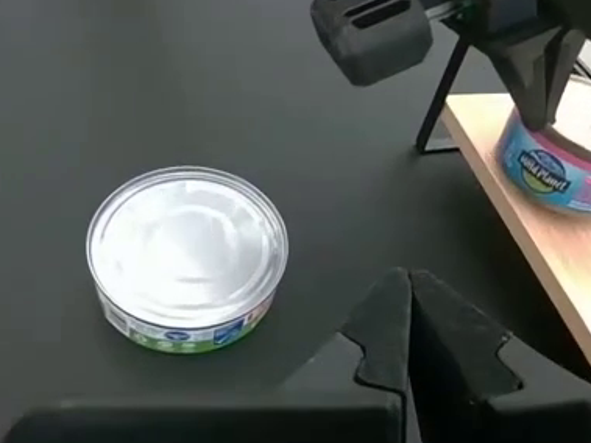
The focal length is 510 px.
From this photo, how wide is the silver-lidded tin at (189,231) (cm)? 8.1 centimeters
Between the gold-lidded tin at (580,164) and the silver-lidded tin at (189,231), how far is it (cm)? 19.6 centimeters
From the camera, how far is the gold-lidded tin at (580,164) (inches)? 10.3 inches
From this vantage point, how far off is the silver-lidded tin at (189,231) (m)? 0.228 meters
